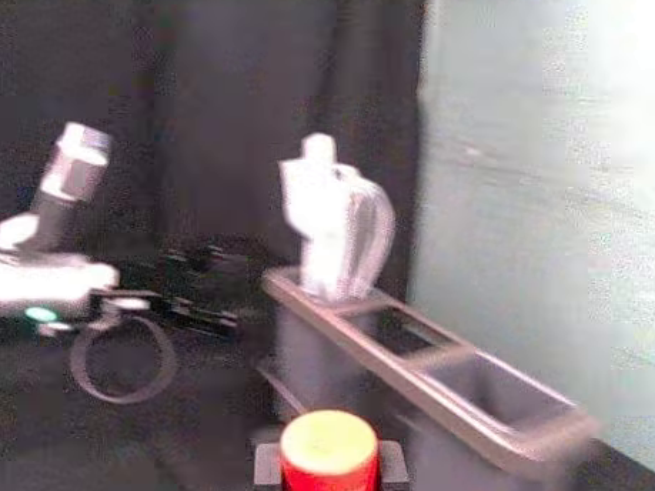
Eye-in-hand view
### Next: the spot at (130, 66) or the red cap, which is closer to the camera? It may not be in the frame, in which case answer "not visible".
The red cap.

